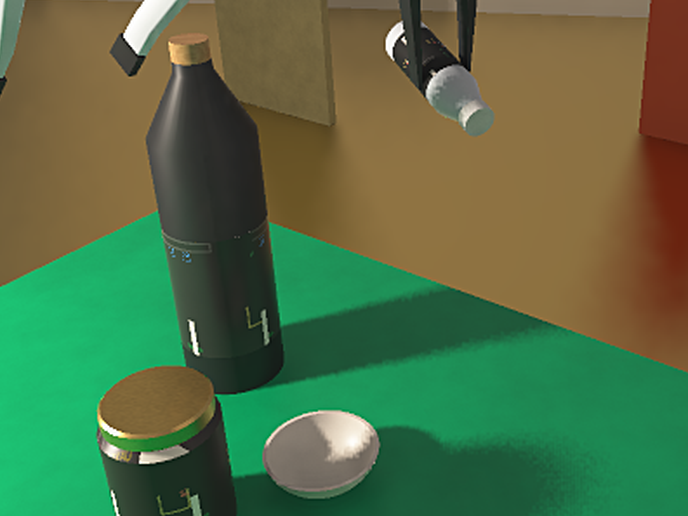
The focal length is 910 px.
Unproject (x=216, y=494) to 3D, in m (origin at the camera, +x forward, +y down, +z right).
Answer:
(0.665, 0.164, -0.087)

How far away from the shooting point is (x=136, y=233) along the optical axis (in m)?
1.11

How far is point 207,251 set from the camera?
76.1 centimetres

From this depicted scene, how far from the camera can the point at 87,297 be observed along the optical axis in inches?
39.11

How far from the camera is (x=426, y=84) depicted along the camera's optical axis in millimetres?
813

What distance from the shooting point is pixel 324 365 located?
86.1 cm

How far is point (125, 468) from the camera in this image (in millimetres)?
631

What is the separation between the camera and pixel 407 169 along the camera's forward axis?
269.5 centimetres

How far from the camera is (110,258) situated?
106.3cm

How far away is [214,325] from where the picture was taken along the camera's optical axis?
799 millimetres

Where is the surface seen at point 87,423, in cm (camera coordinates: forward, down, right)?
(82.0, 13.8, -21.4)
